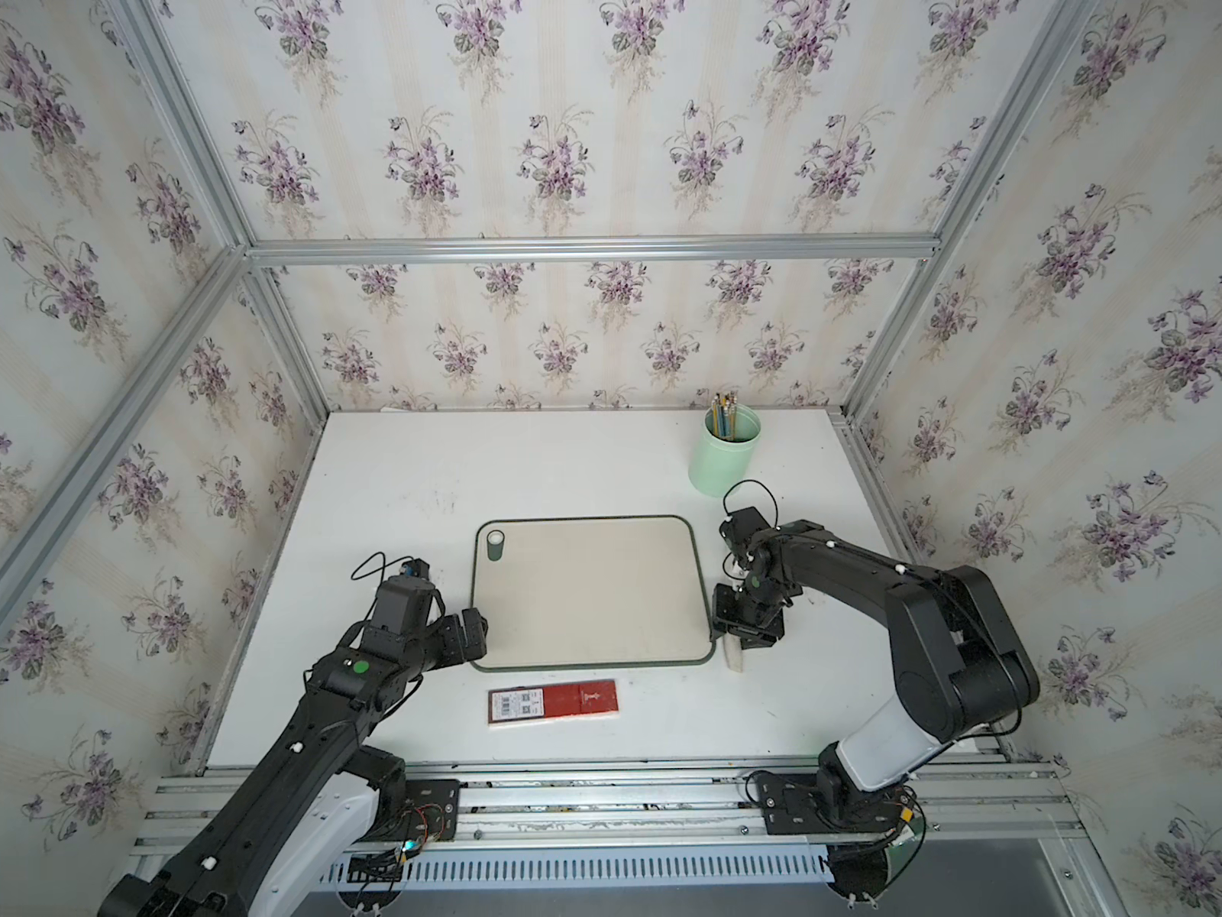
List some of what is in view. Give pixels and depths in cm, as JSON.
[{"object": "mint green pencil cup", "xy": [725, 449], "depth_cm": 98.8}, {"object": "beige green-rimmed cutting board", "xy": [581, 592], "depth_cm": 94.5}, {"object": "coloured pencils bundle", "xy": [723, 407], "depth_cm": 99.5}, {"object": "red rectangular box", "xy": [571, 699], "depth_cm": 82.6}]
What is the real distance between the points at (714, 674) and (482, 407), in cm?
73.4
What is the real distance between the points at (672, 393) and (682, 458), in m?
0.18
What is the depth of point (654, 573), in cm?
97.1
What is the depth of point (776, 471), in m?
1.13
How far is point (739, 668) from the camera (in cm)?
86.1
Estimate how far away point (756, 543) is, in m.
0.71
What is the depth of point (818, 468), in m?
1.14
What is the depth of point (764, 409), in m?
1.26
